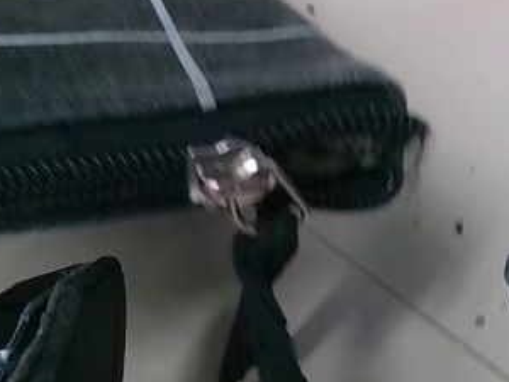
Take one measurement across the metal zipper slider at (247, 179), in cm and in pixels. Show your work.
True size ~ 1.1 cm
Endpoints: (226, 215), (264, 152)
Size in the image = sqrt((264 - 226)**2 + (215 - 152)**2) = 74 px
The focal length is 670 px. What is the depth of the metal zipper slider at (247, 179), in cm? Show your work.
Depth = focal length * true size / size in the image = 670 * 1.1 / 74 = 10.0 cm
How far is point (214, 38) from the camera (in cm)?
12.0
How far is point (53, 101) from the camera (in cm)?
9.7
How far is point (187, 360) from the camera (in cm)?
13.3
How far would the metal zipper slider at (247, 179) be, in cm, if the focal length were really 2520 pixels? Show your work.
Depth = focal length * true size / size in the image = 2520 * 1.1 / 74 = 37.5 cm
